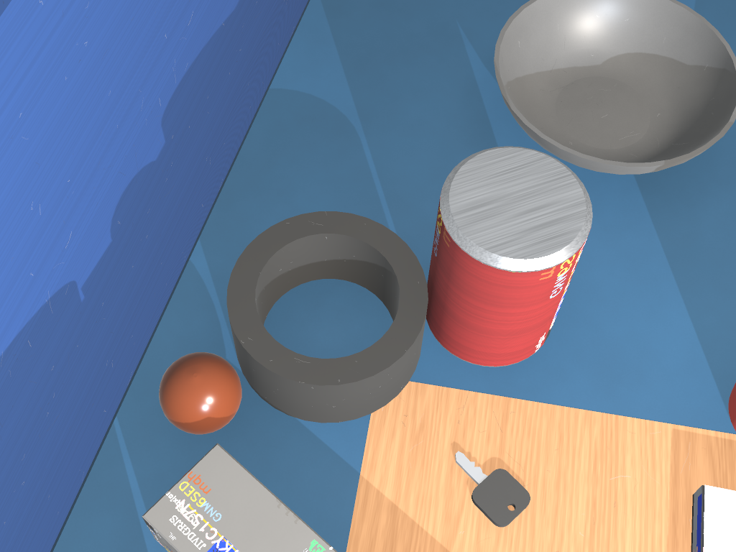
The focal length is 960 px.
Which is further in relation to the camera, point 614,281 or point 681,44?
point 681,44

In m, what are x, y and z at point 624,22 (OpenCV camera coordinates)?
(0.173, -0.170, 0.646)

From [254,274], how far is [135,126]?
0.166 m

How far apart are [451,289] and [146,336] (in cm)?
33.0

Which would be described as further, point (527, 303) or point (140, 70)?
point (140, 70)

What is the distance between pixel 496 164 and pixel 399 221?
125 millimetres

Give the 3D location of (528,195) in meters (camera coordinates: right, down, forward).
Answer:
(0.078, -0.039, 0.463)

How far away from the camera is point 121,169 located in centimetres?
61.0

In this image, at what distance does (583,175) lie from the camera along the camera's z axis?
0.609 m

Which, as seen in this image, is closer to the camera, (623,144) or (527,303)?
(527,303)

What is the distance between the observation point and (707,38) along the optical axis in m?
0.619

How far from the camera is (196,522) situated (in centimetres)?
44.9

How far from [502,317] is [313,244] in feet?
0.379

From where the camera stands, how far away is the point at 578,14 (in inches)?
25.37

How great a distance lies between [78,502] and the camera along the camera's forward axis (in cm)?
49.2

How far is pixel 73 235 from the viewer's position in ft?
1.859

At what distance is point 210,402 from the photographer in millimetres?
483
